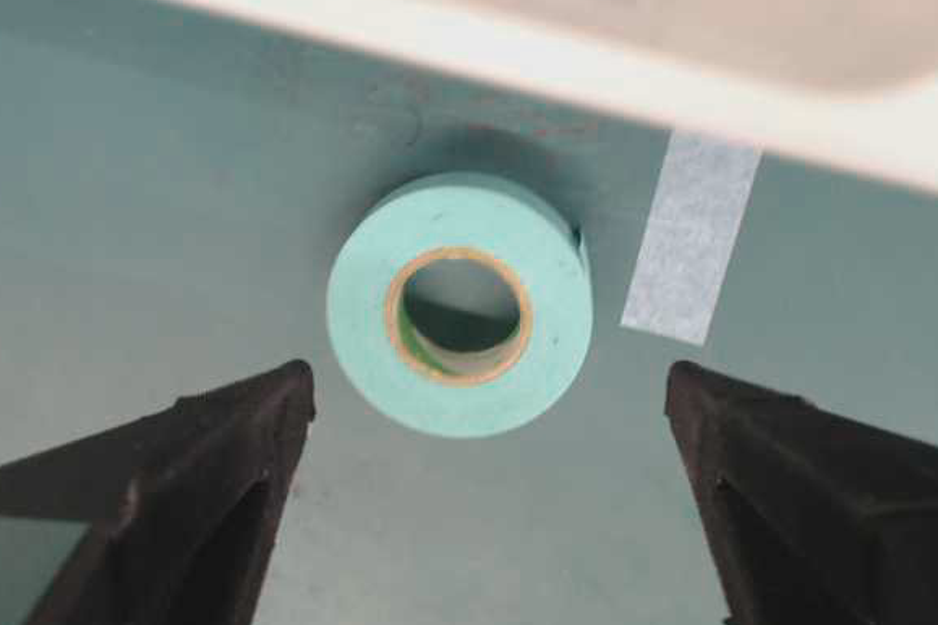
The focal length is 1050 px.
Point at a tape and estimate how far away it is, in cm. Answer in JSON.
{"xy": [459, 216], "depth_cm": 19.9}
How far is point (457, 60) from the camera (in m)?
0.079
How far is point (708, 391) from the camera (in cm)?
13.4
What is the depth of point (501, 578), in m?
0.244
